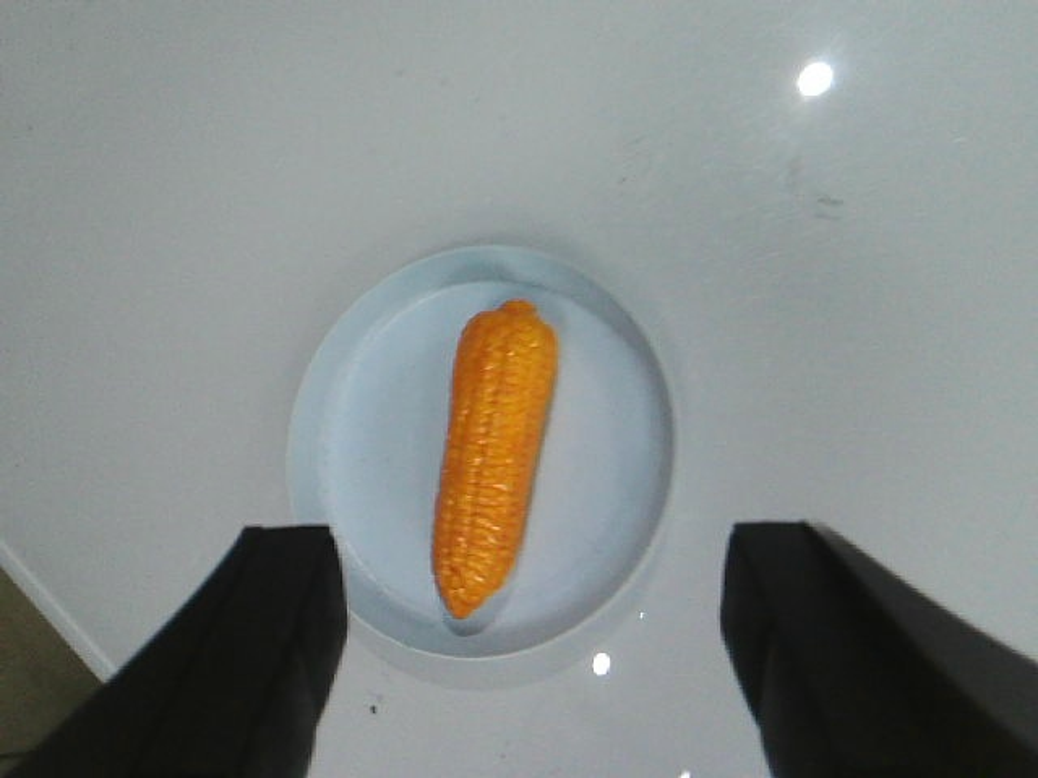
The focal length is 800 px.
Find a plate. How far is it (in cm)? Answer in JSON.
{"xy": [368, 417], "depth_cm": 39.4}
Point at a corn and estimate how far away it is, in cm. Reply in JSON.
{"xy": [506, 357], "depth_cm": 33.7}
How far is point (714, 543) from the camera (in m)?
0.347
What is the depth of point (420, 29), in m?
0.416
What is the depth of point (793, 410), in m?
0.347
